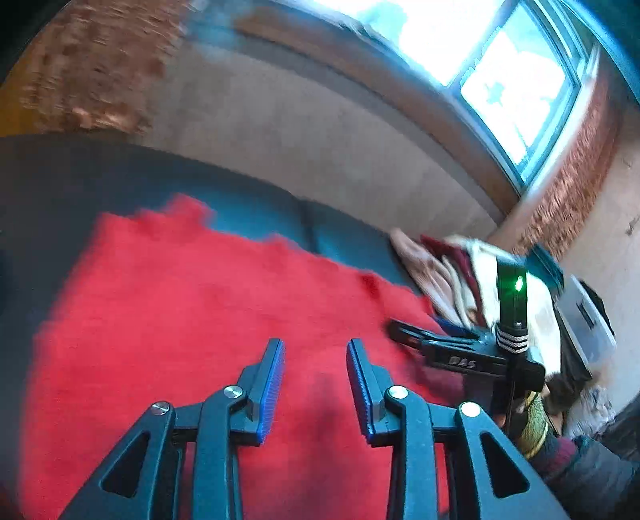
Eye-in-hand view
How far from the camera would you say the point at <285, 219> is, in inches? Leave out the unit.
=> 13.6
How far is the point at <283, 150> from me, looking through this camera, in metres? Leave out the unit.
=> 0.582
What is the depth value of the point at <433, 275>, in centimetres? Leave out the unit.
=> 46.7
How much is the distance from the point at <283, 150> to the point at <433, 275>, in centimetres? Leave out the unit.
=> 47.6
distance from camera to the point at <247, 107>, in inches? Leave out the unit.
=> 19.1
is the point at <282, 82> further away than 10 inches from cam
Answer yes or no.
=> yes
